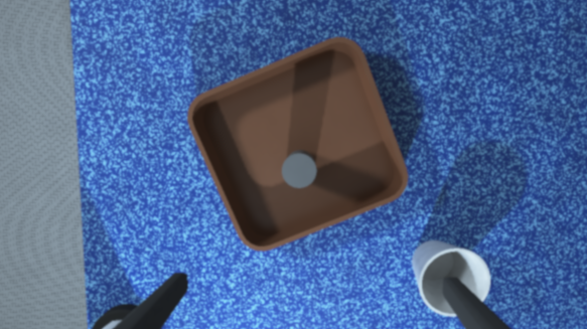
To be in line with the point at column 338, row 262, the fingertips should slide 3 centimeters right.
Distance from the claw tips to the cup at pixel column 446, row 268 is estimated at 41 centimeters.
Along the tool axis, the point at column 112, row 173 sits beyond the tool tip by 35 centimeters.
The left/right displacement of the cylinder at pixel column 299, row 169 relative to the tool tip is 2 centimeters left.
In the left-right direction, the bin at pixel column 287, row 119 is displaced from the claw by 4 centimeters left.
To grasp the point at column 112, row 173, the jaws have to slide left.
